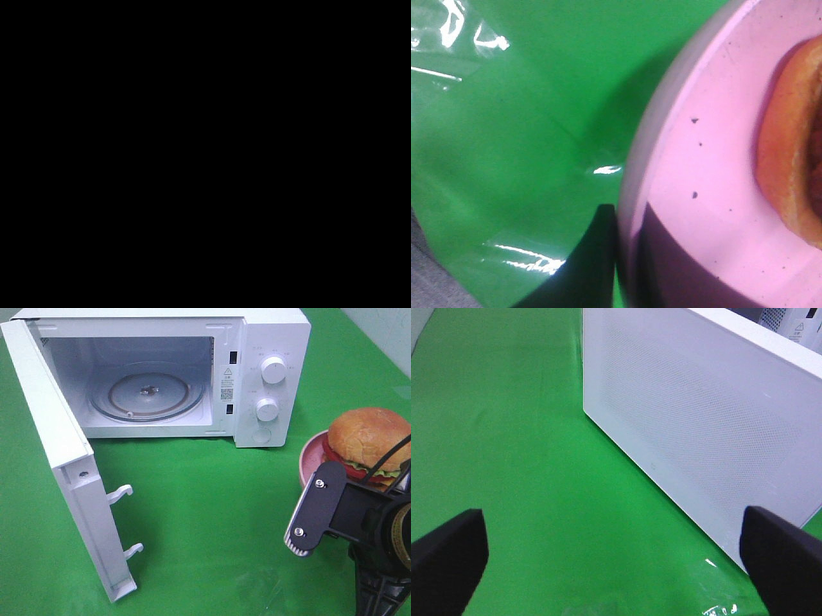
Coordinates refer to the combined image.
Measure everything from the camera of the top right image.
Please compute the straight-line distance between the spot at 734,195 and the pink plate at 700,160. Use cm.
2.7 cm

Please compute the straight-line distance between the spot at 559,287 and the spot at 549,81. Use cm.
15.0 cm

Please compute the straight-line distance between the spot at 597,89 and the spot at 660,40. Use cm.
5.9 cm

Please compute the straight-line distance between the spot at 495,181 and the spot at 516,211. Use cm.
2.4 cm

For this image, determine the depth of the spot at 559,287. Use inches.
2.6 in

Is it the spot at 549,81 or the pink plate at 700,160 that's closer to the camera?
The pink plate at 700,160

